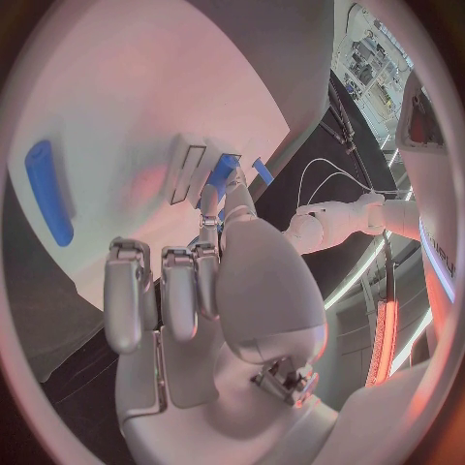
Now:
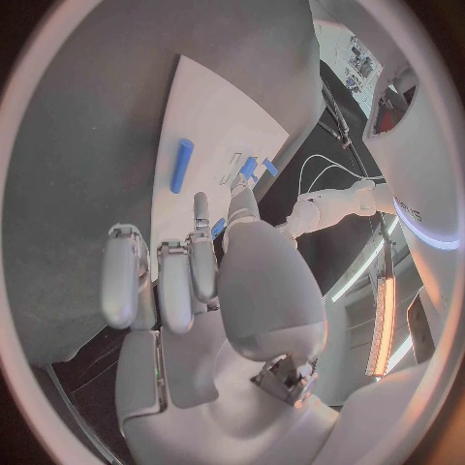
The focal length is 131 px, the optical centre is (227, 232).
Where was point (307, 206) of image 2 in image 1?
[308, 222]
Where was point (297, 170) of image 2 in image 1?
[296, 177]
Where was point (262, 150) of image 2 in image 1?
[250, 148]
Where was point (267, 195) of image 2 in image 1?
[260, 201]
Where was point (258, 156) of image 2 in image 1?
[242, 155]
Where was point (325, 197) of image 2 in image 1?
[330, 211]
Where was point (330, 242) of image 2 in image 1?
[326, 254]
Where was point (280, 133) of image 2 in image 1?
[280, 125]
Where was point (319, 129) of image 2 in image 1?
[320, 130]
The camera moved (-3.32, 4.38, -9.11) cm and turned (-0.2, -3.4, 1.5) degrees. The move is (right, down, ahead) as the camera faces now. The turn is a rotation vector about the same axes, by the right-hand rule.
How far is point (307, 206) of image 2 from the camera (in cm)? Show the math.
In image 1: (308, 222)
Lens distortion: too large to triangulate
Depth by eye ~ 39.1 cm
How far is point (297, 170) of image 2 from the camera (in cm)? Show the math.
In image 1: (296, 177)
Lens distortion: too large to triangulate
Depth by eye ~ 68.4 cm
